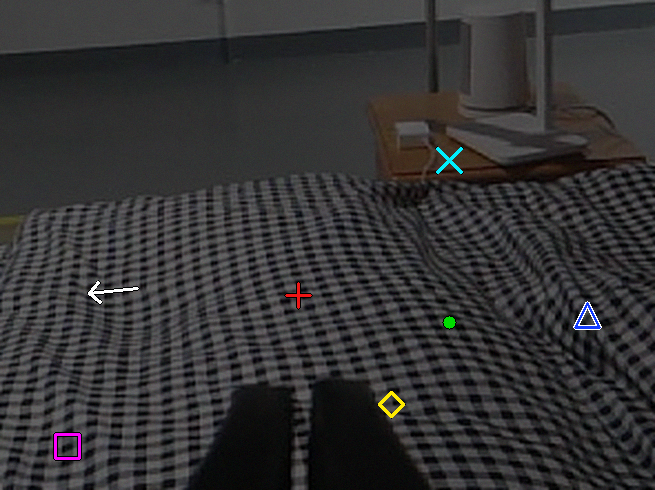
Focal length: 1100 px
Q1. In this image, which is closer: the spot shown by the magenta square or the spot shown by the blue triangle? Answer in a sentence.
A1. The spot shown by the magenta square and the spot shown by the blue triangle differ in depth, and the closer of them is the spot shown by the magenta square.

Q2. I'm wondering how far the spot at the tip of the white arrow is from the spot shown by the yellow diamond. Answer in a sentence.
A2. As the crow flies, the spot shown by the yellow diamond to the spot at the tip of the white arrow is 453 mm.

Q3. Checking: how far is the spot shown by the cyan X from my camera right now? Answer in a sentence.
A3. Measured from the camera, the spot shown by the cyan X is 1721 mm away.

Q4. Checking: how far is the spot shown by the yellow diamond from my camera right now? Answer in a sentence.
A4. The camera is separated from the spot shown by the yellow diamond by 882 mm.

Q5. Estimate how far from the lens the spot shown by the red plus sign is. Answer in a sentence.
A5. The z-distance from the camera to the spot shown by the red plus sign is 1099 mm.

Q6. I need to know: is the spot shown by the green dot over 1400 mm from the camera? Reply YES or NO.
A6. NO

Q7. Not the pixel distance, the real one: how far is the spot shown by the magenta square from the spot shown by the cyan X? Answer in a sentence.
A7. Measured in 3D, the distance from the spot shown by the magenta square to the spot shown by the cyan X is 971 mm.

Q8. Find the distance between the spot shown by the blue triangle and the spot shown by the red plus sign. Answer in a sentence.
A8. The spot shown by the blue triangle and the spot shown by the red plus sign are 279 mm apart.

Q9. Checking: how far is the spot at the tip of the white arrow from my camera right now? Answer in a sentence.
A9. The image puts the spot at the tip of the white arrow at a depth of 1202 mm.

